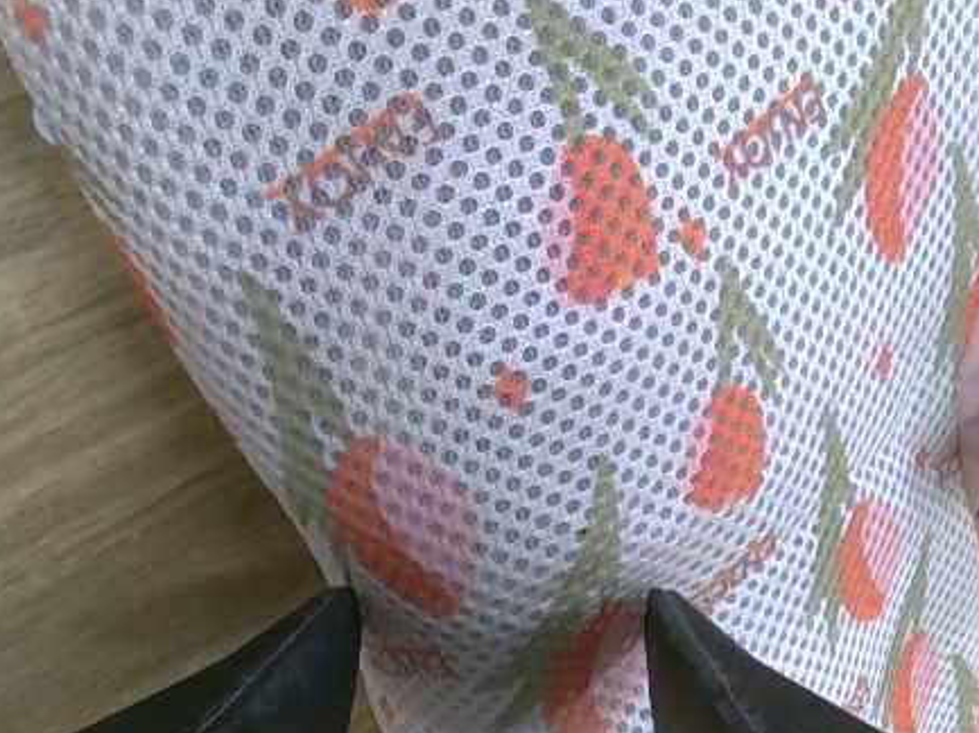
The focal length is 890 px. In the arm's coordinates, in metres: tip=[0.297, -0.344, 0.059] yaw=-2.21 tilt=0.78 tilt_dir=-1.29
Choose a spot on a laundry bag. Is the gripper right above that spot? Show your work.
Laundry bag: at (588, 274)
Where the gripper would land: (499, 611)
Error right in the picture ≈ 0.007 m
Error up in the picture ≈ 0.055 m
Picture right, in the arm's axes = (cos(yaw), sin(yaw)) = (cos(-2.21), sin(-2.21)) = (-0.597, -0.803)
Picture up, in the arm's axes = (-sin(yaw), cos(yaw)) = (0.803, -0.597)
Move = error right × picture right + error up × picture up = 0.007 × (-0.597, -0.803) + 0.055 × (0.803, -0.597) = (0.040, -0.038) m
Goal = tip + move = (0.297, -0.344) + (0.040, -0.038) = (0.337, -0.382) m
Length of the move = √(0.040² + (-0.038)²) = 0.055 m
Lined up (within 0.02 m)? 0.055 ≥ 0.02, so no
